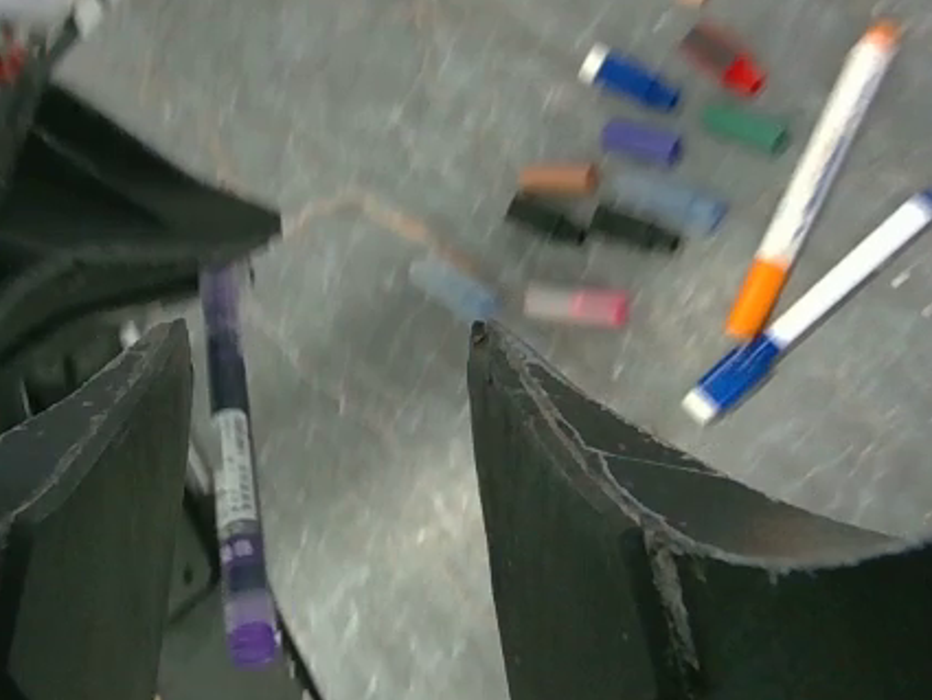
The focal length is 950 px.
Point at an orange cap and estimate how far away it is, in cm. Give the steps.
Position in the image: (753, 303)
Edges: (739, 336), (773, 262)
Span in the image = √((773 − 739)² + (336 − 262)²) = 81 px
Physical span ≈ 3.0 cm
Distance = focal length × physical span / span in the image = 950 × 3.0 / 81 = 35.2 cm
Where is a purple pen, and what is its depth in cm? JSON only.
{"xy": [251, 617], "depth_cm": 18.7}
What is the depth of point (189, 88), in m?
0.530
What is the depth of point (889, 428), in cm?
32.2
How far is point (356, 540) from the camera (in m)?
0.422
